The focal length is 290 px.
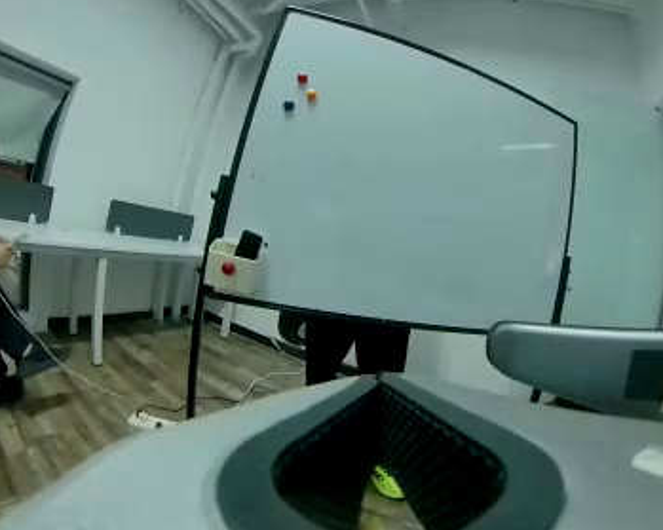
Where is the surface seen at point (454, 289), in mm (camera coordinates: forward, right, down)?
(833, 378, 81)

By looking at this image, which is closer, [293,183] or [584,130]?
[293,183]

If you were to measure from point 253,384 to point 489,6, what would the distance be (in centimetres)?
351.0

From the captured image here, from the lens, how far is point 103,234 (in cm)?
180.9

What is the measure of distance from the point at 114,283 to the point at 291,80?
2.294 meters

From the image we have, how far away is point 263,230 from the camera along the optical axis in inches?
29.86

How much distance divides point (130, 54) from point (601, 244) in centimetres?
367.1

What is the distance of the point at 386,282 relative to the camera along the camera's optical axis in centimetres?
80.7

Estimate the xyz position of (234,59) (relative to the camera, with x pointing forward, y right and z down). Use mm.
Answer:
(2480, -1046, -2062)

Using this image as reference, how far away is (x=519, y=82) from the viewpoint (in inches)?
62.79

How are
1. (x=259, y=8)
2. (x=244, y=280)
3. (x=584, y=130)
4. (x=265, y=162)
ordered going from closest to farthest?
(x=244, y=280) < (x=265, y=162) < (x=584, y=130) < (x=259, y=8)

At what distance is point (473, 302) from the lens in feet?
2.773

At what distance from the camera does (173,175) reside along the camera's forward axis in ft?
7.963

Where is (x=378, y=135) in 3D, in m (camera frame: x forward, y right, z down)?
(0.762, 0.131, -0.371)

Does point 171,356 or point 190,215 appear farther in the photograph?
point 190,215

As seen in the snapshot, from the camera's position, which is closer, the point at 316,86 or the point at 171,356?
the point at 316,86

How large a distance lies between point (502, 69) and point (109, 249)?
2.930 meters

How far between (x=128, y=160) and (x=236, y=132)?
1020mm

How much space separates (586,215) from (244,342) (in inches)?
113.29

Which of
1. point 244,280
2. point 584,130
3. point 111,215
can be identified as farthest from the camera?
point 111,215

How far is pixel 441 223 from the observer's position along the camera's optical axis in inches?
31.79

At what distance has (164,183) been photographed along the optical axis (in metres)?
2.360

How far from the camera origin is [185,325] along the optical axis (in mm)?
2603
